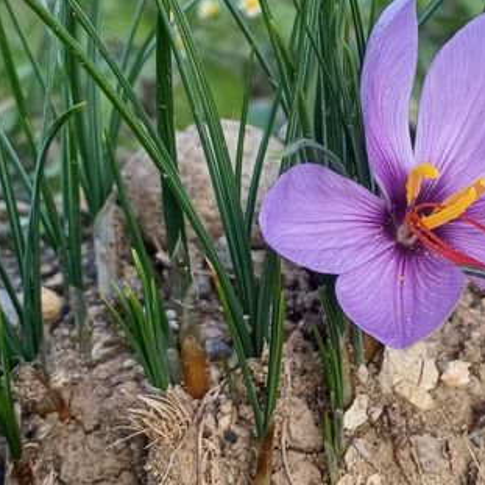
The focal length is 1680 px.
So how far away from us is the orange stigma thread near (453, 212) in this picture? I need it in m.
Around 0.292 meters.
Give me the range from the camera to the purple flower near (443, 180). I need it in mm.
I'd say 310 millimeters.
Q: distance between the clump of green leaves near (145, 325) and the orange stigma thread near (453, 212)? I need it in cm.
5.7 centimeters
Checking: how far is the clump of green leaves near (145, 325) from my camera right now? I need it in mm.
The camera is 294 millimeters from the clump of green leaves near (145, 325).
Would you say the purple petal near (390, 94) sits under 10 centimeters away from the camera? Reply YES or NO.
NO
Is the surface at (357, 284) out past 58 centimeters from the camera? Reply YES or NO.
NO
